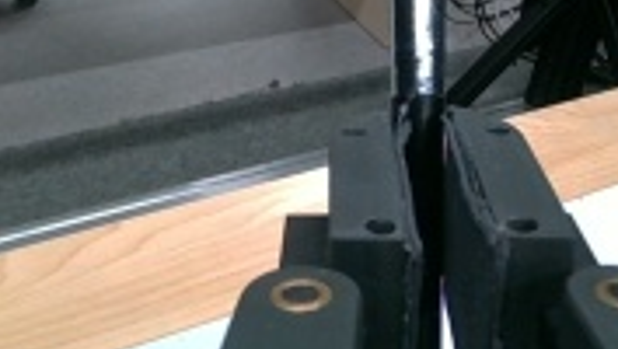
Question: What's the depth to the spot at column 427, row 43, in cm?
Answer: It's 10.1 centimeters away.

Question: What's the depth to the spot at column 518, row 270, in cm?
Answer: It's 7.8 centimeters away.

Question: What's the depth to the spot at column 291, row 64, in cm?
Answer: It's 163.4 centimeters away.

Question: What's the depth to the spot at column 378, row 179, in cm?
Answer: It's 8.8 centimeters away.

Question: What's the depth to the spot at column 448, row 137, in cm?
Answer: It's 10.0 centimeters away.

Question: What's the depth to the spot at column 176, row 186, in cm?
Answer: It's 132.6 centimeters away.

